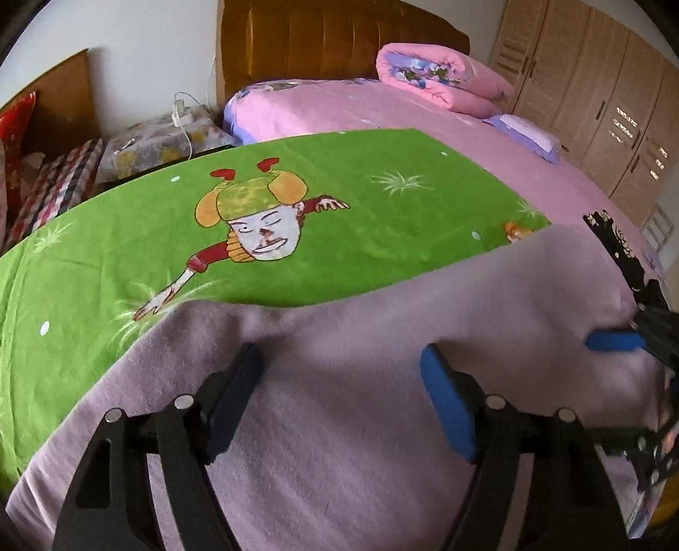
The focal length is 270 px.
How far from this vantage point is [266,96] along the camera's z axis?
752mm

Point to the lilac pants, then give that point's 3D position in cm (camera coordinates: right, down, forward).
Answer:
[351, 413], at (0.5, 5.6, 10.0)

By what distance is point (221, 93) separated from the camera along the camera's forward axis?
93.2cm

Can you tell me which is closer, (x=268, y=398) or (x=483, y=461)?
(x=483, y=461)

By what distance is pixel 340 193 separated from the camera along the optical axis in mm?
228

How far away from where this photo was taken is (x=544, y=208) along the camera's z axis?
508mm

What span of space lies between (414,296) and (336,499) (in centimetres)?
10.6

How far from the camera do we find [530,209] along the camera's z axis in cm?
28.7

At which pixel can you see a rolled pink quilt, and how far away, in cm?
[443,77], 87.8 cm

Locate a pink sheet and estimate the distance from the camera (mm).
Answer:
(430, 112), 869 mm

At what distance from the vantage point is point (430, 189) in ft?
0.849

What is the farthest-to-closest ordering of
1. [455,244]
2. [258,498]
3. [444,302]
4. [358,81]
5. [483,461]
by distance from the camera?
1. [358,81]
2. [455,244]
3. [444,302]
4. [258,498]
5. [483,461]

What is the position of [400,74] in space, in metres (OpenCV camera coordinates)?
(0.295, -0.984, 1.035)

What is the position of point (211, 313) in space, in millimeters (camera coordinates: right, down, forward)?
(-59, 17, 116)

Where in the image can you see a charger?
(178,118)

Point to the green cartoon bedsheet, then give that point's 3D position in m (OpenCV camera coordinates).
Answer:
(299,212), at (-0.031, -0.049, 0.204)

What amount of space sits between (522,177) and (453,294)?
2.343ft

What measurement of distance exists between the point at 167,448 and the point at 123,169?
101.5 centimetres

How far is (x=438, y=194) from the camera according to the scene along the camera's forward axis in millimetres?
255

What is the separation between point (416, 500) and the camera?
0.260 feet

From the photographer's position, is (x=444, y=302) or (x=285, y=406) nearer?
(x=285, y=406)

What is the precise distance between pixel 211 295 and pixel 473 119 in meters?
1.316
